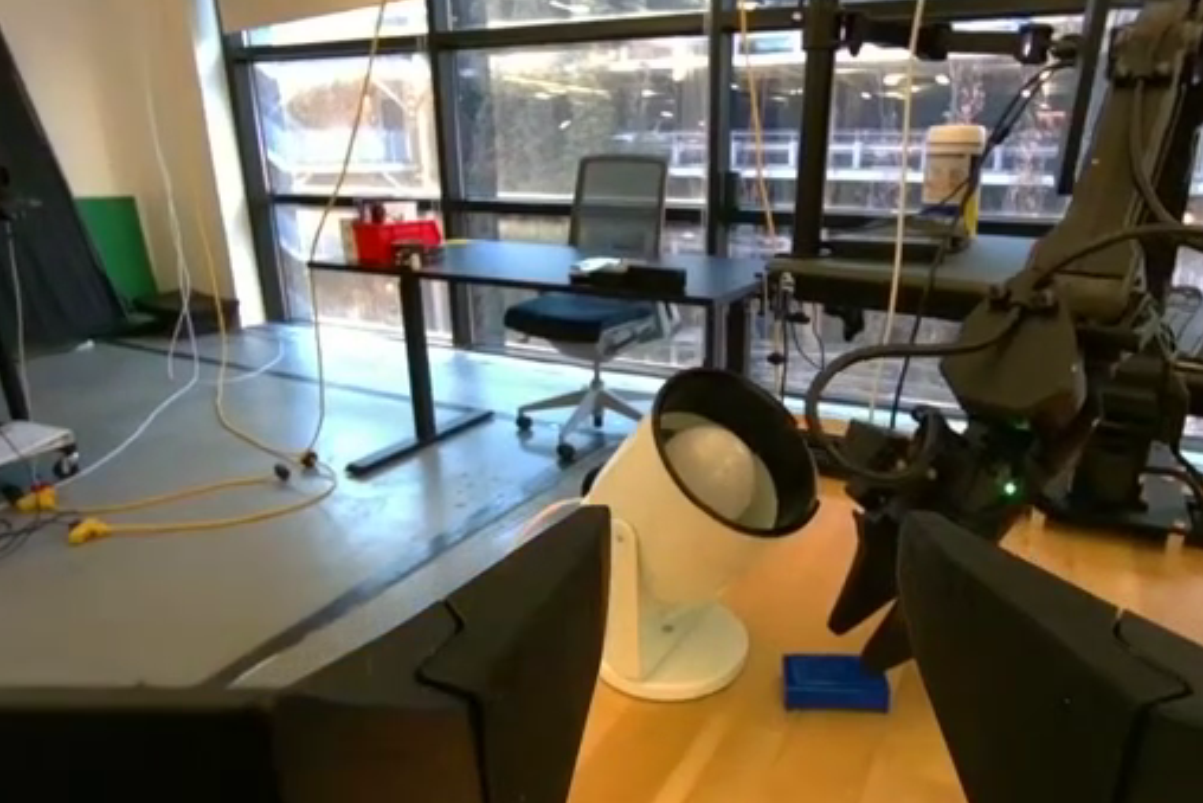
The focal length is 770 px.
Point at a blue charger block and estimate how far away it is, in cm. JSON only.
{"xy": [830, 683], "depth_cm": 45.8}
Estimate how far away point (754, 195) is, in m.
3.482
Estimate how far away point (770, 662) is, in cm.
49.9
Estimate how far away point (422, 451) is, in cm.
306.6
